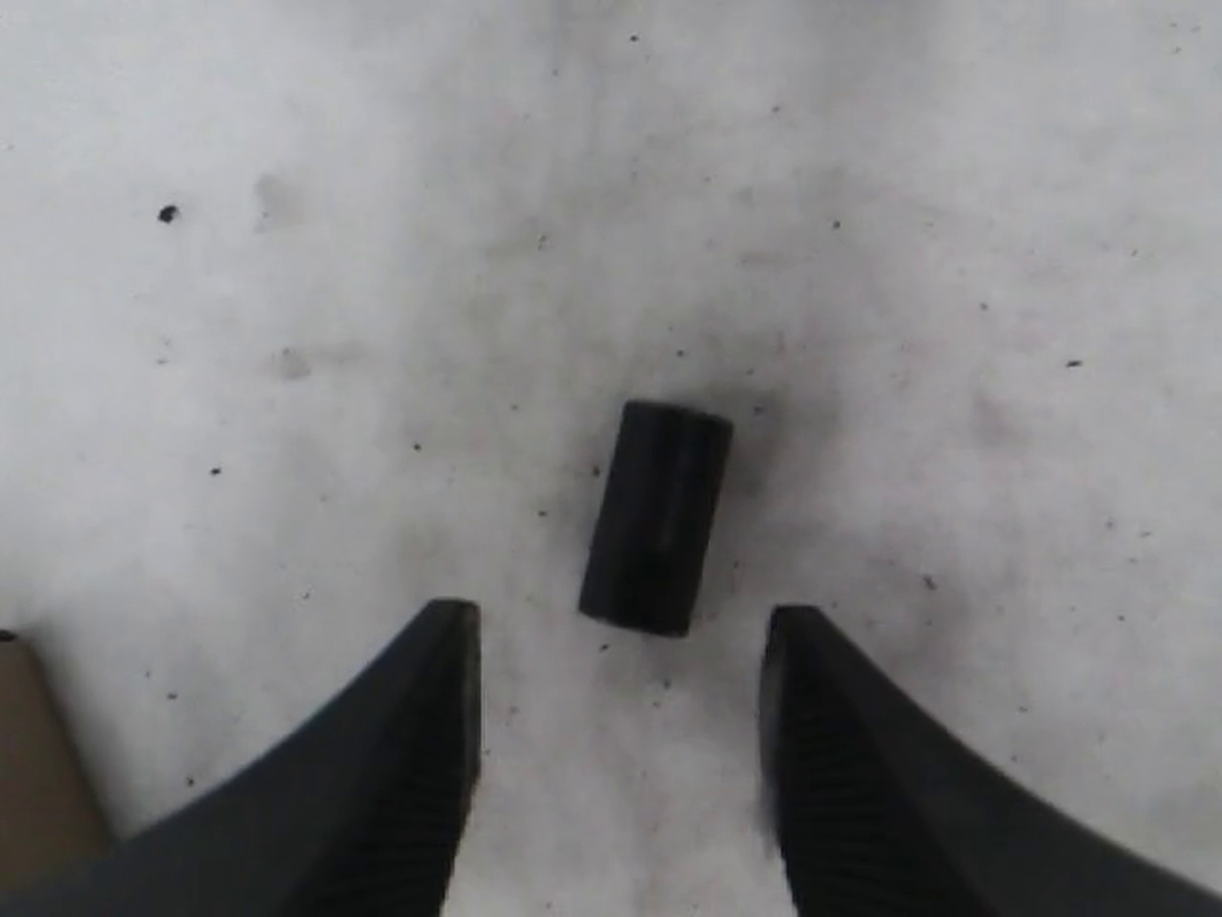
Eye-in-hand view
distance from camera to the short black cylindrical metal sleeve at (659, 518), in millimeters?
~139 mm

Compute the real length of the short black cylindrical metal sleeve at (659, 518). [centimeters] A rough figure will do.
~3 cm

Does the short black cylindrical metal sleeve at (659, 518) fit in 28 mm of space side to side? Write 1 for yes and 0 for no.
1

